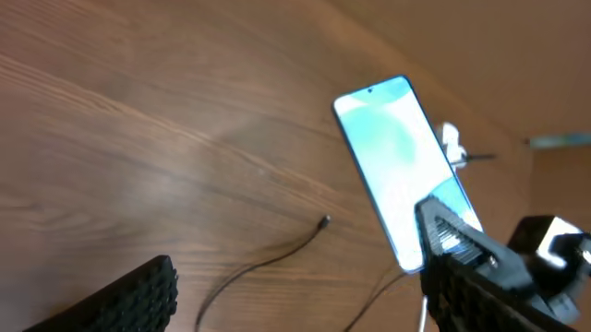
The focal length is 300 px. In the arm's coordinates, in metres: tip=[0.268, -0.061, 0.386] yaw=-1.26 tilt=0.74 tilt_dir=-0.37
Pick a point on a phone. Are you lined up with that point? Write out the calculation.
Phone: at (407, 173)
Going straight down, the gripper lands at: (159, 210)
Error right in the image ≈ 0.159 m
Error up in the image ≈ 0.044 m
Image right, in the arm's axes = (cos(yaw), sin(yaw)) = (cos(-1.26), sin(-1.26)) = (0.306, -0.952)
Image up, in the arm's axes = (-sin(yaw), cos(yaw)) = (0.952, 0.306)
Move = error right × image right + error up × image up = 0.159 × (0.306, -0.952) + 0.044 × (0.952, 0.306) = (0.091, -0.138) m
Goal = tip + move = (0.268, -0.061) + (0.091, -0.138) = (0.359, -0.199) m
Length of the move = √(0.091² + (-0.138)²) = 0.165 m
Lined up (within 0.02 m)? 0.165 ≥ 0.02, so no
